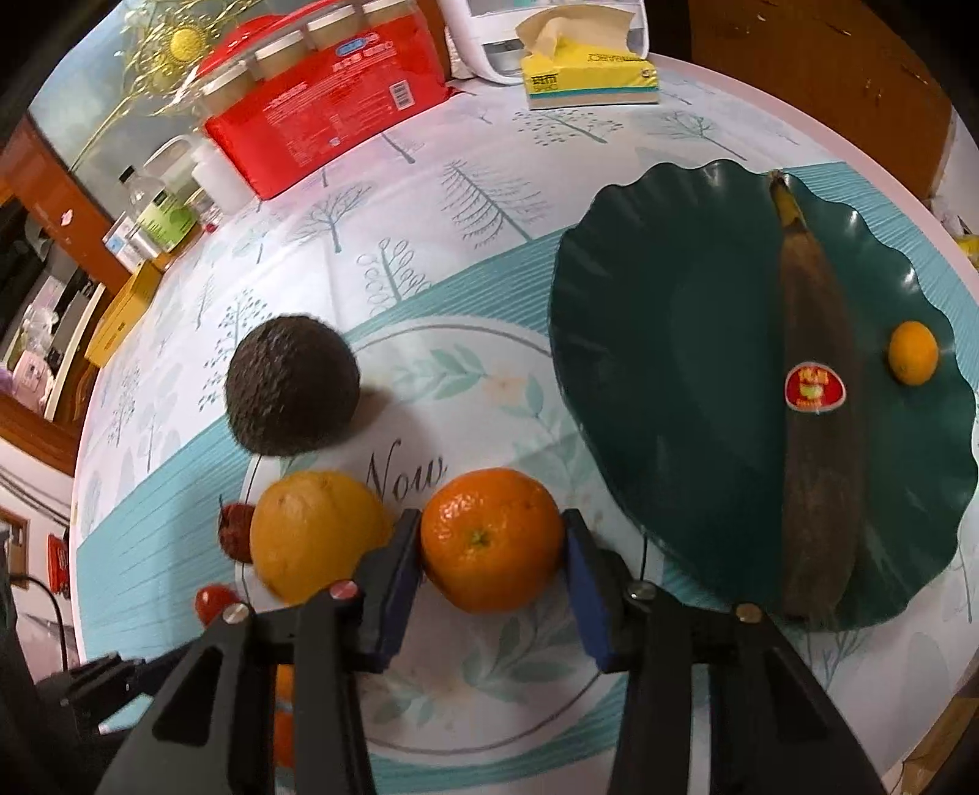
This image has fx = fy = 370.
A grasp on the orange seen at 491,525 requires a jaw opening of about 41 millimeters.
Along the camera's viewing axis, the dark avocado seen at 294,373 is 125 millimeters out.
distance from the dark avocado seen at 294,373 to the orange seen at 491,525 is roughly 90 millimeters
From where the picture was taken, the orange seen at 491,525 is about 99 millimeters away.
